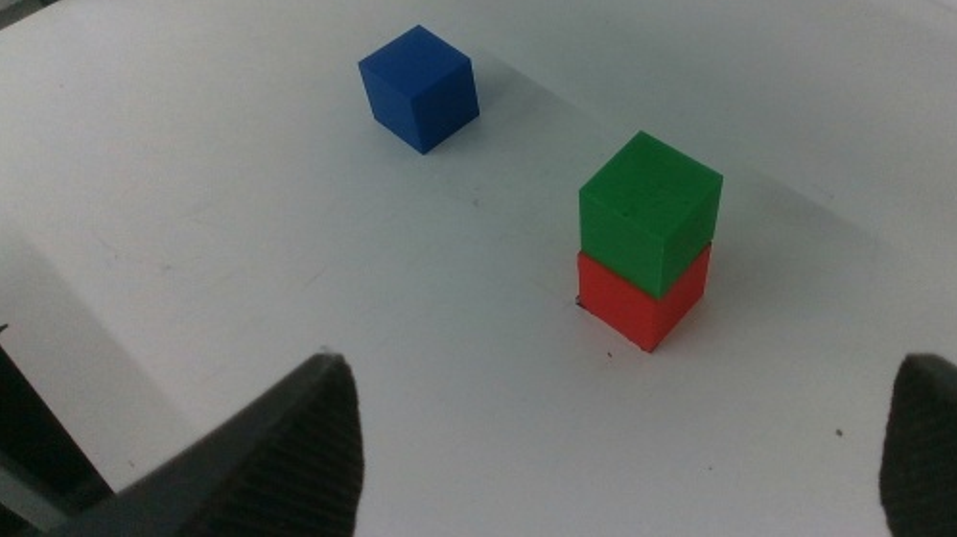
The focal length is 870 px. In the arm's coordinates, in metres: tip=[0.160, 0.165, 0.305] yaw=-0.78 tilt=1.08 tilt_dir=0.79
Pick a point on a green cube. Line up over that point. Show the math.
Green cube: at (649, 198)
Where the gripper would land: below the image
Offset right in the image ≈ 0.027 m
Offset up in the image ≈ 0.208 m
Image right, in the arm's axes = (cos(yaw), sin(yaw)) = (cos(-0.78), sin(-0.78)) = (0.711, -0.703)
Image up, in the arm's axes = (-sin(yaw), cos(yaw)) = (0.703, 0.711)
Move = offset right * image right + offset up * image up = 0.027 * (0.711, -0.703) + 0.208 * (0.703, 0.711) = (0.165, 0.129) m
Goal = tip + move = (0.160, 0.165) + (0.165, 0.129) = (0.325, 0.294) m
Length of the move = sqrt(0.165^2 + 0.129^2) = 0.209 m
Lined up before moving (within 0.02 m)? 0.209 >= 0.02, so no
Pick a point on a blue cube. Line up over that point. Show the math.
Blue cube: at (415, 73)
Where the gripper would land: below the image
Offset right in the image ≈ -0.106 m
Offset up in the image ≈ 0.355 m
Image right, in the arm's axes = (cos(yaw), sin(yaw)) = (cos(-0.78), sin(-0.78)) = (0.711, -0.703)
Image up, in the arm's axes = (-sin(yaw), cos(yaw)) = (0.703, 0.711)
Move = offset right * image right + offset up * image up = -0.106 * (0.711, -0.703) + 0.355 * (0.703, 0.711) = (0.174, 0.327) m
Goal = tip + move = (0.160, 0.165) + (0.174, 0.327) = (0.334, 0.492) m
Length of the move = sqrt(0.174^2 + 0.327^2) = 0.370 m
Lined up before moving (within 0.02 m)? 0.370 >= 0.02, so no
